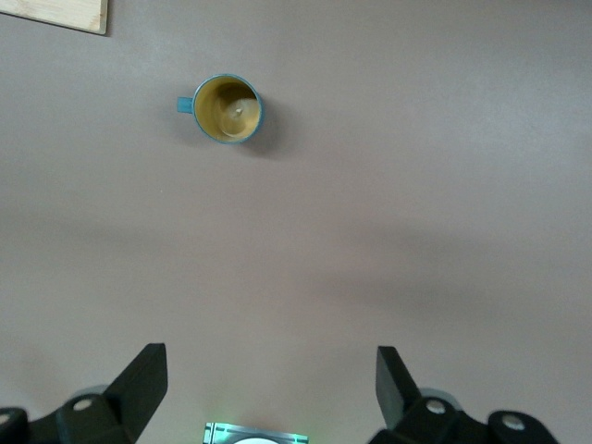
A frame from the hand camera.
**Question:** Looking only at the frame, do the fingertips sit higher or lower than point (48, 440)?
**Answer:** The fingertips are higher in the frame.

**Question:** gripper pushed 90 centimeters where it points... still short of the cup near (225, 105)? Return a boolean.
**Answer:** false

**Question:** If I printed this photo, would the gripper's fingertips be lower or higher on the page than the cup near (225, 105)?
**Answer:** In the photo, the gripper's fingertips appear lower than the cup near (225, 105).

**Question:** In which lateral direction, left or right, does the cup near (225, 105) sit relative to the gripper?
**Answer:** Left for the cup near (225, 105).

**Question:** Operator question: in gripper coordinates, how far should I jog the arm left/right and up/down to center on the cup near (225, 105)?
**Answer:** It's 9.1 centimeters left and 18.8 centimeters up in the gripper's frame.

